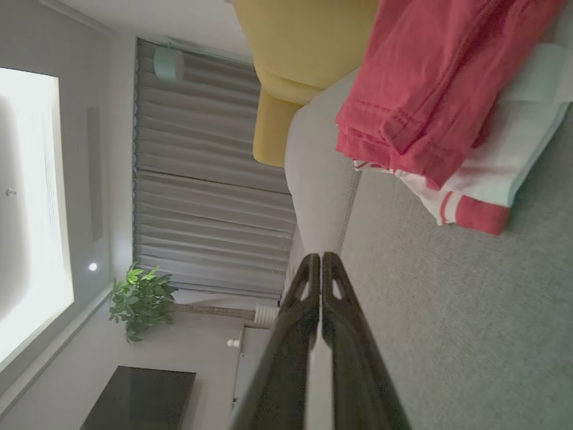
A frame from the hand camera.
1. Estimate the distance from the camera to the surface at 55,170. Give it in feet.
9.2 ft
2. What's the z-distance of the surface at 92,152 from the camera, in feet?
11.0 ft
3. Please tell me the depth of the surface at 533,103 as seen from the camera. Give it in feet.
0.4 ft
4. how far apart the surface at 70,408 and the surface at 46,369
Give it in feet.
1.8 ft
